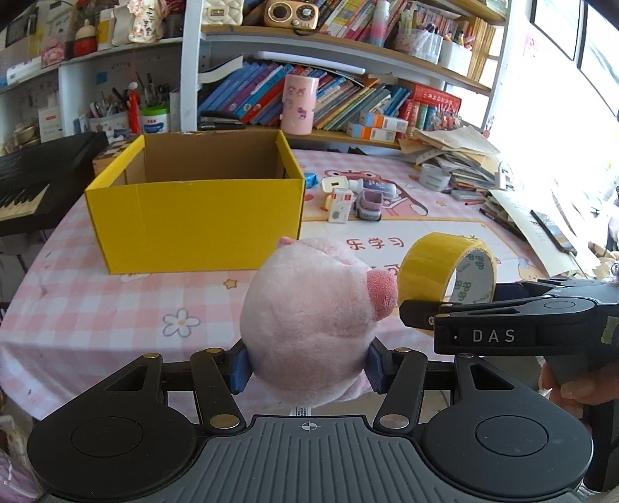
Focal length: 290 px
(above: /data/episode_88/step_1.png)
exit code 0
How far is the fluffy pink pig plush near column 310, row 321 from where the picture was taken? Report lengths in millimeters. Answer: 106
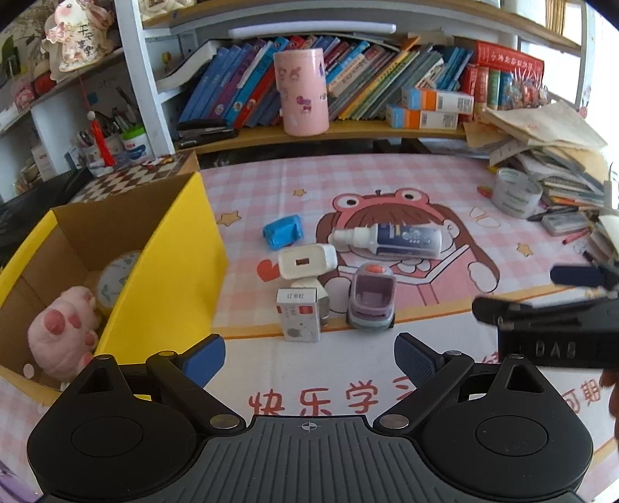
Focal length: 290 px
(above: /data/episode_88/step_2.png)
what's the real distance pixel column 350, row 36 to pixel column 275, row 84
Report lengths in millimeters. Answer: 175
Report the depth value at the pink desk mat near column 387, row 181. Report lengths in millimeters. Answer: 421
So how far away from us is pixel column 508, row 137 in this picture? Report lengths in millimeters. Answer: 391
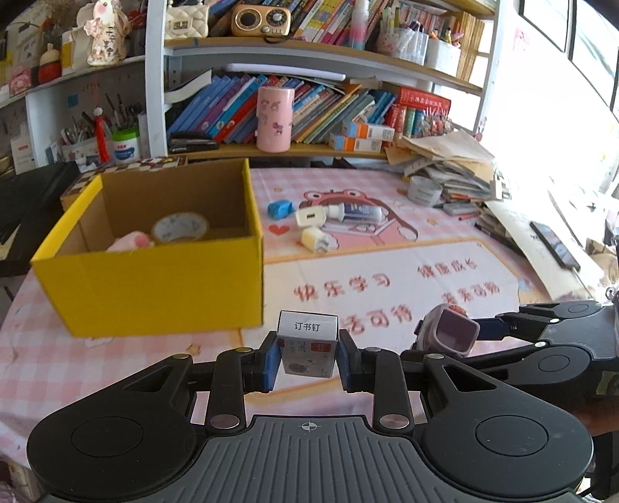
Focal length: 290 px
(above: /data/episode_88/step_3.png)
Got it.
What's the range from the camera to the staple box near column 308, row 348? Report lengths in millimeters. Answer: 125
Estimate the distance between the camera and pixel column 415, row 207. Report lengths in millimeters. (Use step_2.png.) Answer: 370
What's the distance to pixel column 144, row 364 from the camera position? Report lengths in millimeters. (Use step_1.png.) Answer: 82
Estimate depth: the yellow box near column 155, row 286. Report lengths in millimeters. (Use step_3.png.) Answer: 234
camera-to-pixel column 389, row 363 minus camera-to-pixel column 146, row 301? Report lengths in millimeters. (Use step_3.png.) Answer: -154
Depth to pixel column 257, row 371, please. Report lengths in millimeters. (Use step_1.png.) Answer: 115
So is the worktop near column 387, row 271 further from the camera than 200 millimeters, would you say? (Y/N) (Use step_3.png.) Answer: Y
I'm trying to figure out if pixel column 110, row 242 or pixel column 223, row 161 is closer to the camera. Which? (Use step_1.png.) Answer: pixel column 110, row 242
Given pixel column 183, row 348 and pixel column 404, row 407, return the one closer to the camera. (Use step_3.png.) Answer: pixel column 404, row 407
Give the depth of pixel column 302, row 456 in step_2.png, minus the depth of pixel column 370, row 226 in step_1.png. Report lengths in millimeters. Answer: -408
